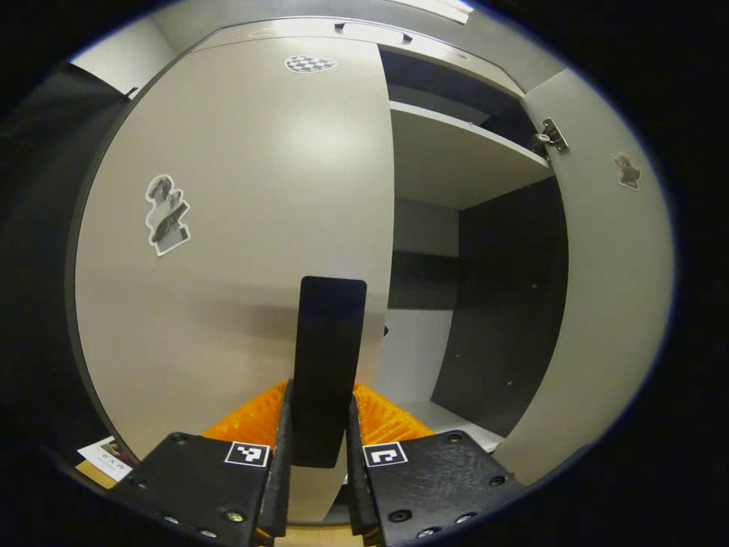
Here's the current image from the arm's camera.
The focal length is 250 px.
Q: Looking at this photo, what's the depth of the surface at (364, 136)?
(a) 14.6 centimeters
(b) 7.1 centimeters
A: (a)
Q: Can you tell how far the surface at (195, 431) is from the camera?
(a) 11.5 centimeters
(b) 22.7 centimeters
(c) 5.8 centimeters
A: (a)
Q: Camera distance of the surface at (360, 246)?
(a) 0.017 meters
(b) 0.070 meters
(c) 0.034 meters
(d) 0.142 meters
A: (d)
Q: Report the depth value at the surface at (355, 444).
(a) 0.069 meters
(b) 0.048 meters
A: (a)
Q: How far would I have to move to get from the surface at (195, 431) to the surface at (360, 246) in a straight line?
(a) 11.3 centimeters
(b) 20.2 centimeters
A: (b)
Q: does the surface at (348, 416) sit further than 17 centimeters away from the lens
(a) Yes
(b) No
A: (b)
